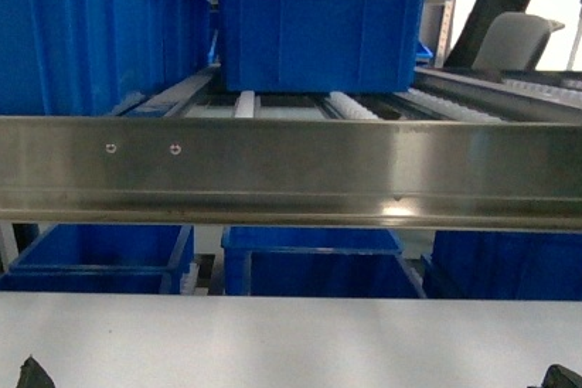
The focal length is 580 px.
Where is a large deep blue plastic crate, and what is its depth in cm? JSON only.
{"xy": [374, 16], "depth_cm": 91.3}
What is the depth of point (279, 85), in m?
0.961
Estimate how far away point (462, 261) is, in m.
1.011
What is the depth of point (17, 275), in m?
1.124
